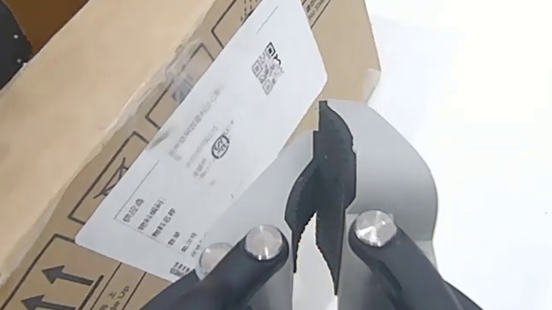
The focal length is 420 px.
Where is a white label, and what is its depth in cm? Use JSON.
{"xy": [248, 103], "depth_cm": 18.0}
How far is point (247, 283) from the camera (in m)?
0.078
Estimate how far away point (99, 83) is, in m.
0.146
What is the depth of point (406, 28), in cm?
31.8
